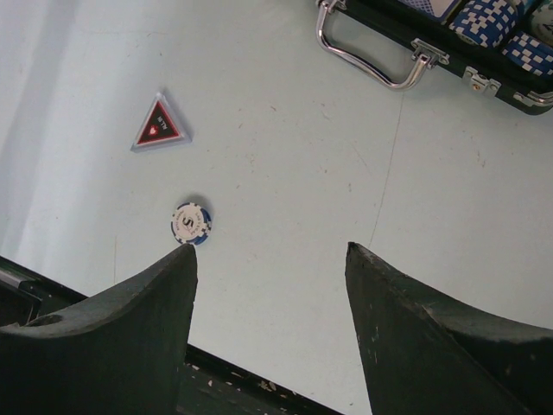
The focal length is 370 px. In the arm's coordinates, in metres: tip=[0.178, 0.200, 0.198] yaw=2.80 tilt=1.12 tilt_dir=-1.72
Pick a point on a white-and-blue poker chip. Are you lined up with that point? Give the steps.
White-and-blue poker chip: pixel (191, 226)
Spot straight below the gripper: (349, 269)
Gap right in the image ≈ -0.150 m
Gap up in the image ≈ 0.042 m
Image right, in the arm's axes = (cos(yaw), sin(yaw)) = (cos(2.80), sin(2.80)) = (-0.942, 0.335)
Image up, in the arm's axes = (-sin(yaw), cos(yaw)) = (-0.335, -0.942)
Move = gap right * image right + gap up * image up = -0.150 * (-0.942, 0.335) + 0.042 * (-0.335, -0.942) = (0.127, -0.090) m
New position = tip + move = (0.178, 0.200) + (0.127, -0.090) = (0.305, 0.110) m
Length of the move = sqrt(0.127^2 + (-0.090)^2) = 0.156 m
Lined up (within 0.02 m)? 0.156 >= 0.02, so no
